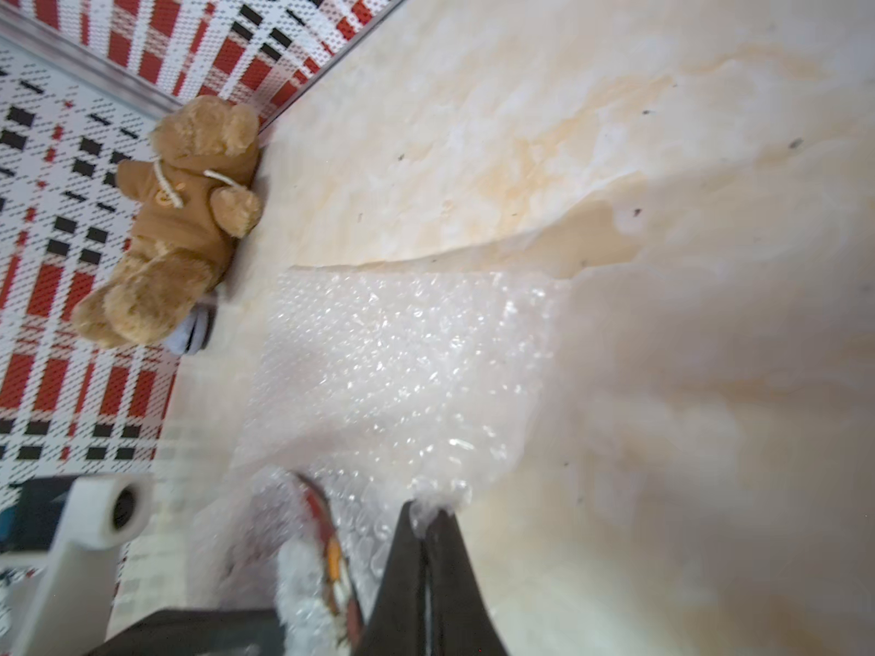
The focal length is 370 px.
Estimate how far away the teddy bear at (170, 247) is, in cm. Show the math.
Actual size: about 28.4 cm
Edges: (140, 344), (217, 97)
Size in pixels = sqrt((217 - 140)^2 + (344 - 97)^2) = 259 px
Distance = focal length * actual size / size in pixels = 370 * 28.4 / 259 = 40.6 cm
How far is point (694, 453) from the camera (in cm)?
9.8
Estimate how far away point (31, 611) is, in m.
0.166
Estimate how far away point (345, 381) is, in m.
0.217
